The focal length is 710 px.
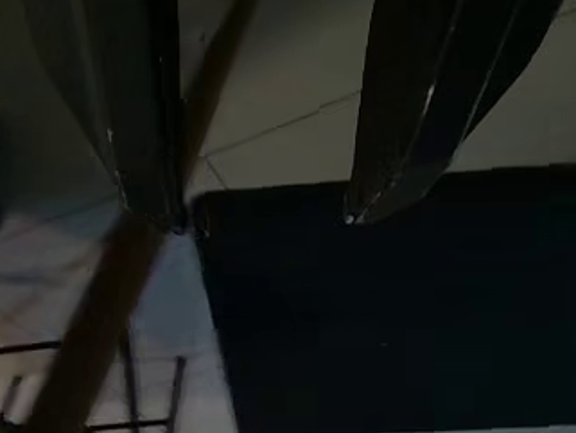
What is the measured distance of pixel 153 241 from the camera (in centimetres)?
60.8

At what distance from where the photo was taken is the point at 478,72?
0.080 m

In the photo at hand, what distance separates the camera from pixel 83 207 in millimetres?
1140

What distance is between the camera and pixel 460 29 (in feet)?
0.238

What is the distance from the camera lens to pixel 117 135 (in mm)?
80
